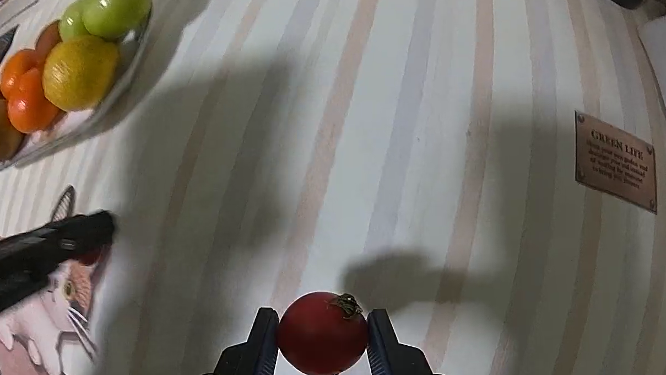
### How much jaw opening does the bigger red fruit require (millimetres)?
31 millimeters

